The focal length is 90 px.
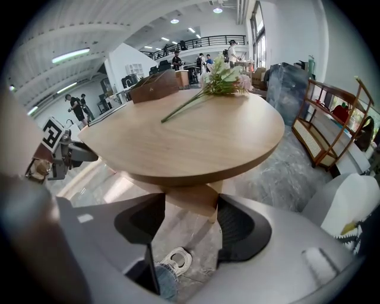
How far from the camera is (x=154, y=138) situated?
0.323 feet

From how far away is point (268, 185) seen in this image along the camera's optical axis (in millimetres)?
417

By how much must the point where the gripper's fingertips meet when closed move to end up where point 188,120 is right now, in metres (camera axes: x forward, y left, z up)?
(0.015, -0.002, 0.096)

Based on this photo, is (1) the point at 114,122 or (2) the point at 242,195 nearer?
(1) the point at 114,122

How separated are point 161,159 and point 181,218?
453 mm

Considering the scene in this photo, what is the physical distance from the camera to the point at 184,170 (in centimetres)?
6.1

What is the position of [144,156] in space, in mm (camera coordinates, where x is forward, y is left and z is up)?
(77, 43, -6)

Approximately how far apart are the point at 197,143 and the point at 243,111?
0.098 m

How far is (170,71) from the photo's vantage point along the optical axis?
12.61 inches

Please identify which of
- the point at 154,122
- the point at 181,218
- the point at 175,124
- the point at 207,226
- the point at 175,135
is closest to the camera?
the point at 175,135

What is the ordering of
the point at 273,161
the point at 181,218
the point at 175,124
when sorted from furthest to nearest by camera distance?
the point at 273,161
the point at 181,218
the point at 175,124

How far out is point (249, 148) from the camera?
0.068 metres

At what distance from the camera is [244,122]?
0.114 m

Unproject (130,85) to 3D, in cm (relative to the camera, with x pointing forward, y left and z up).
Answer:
(268.6, 239.4, 257.9)

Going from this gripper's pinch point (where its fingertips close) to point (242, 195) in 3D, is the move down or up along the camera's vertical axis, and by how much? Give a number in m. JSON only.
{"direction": "down", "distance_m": 0.191}

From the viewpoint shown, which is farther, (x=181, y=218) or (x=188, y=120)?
(x=181, y=218)

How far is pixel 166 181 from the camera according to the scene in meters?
0.062

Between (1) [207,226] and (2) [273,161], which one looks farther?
(2) [273,161]

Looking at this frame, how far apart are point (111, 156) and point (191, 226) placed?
44.9 cm

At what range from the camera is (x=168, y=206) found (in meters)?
0.432

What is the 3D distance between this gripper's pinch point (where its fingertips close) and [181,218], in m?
0.398

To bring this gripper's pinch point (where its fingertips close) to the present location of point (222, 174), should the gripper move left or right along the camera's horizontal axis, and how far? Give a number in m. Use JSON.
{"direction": "right", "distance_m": 0.029}

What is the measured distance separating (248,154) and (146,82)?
0.482 meters

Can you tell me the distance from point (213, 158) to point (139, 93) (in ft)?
1.491

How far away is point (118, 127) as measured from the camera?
0.443ft

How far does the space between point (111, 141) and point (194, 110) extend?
15.6 centimetres

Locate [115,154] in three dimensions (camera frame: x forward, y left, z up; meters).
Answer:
(0.087, 0.089, -0.005)
